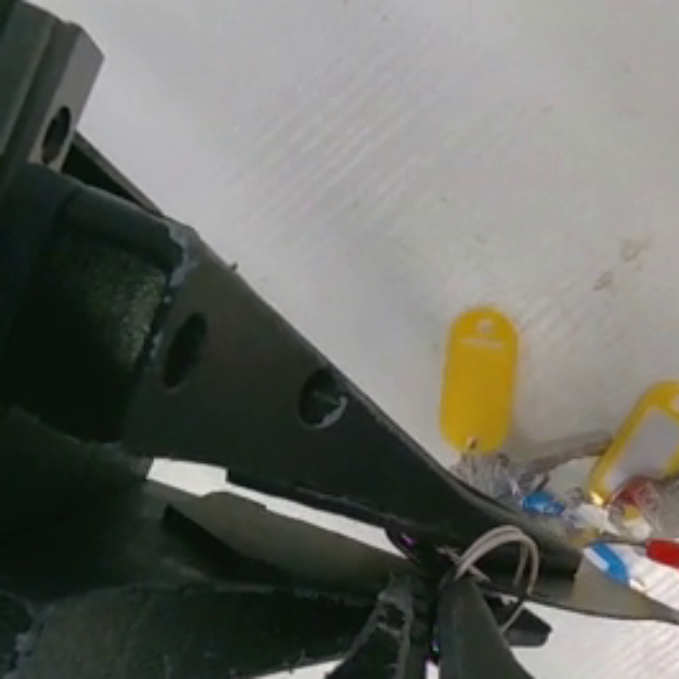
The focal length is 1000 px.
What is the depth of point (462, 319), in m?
0.32
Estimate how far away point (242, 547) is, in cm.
14.2
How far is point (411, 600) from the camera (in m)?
0.13
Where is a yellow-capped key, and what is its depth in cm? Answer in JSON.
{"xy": [482, 347], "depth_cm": 32.2}
